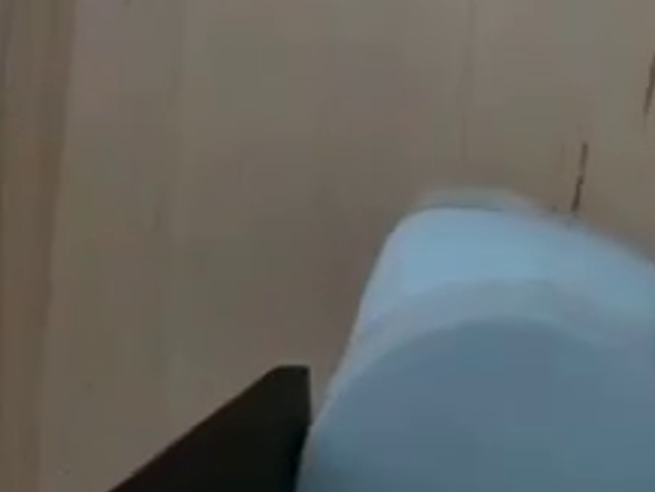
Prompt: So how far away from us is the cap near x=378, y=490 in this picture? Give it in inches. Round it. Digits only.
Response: 3

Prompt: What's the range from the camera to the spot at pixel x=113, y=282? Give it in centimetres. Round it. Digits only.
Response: 18

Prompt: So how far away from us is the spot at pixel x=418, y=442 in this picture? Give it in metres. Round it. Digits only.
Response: 0.09

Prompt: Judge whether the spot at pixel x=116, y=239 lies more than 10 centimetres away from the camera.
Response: Yes.

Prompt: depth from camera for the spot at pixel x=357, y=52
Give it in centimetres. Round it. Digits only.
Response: 17

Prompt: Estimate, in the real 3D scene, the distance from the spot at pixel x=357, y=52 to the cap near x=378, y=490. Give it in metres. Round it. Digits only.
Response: 0.10

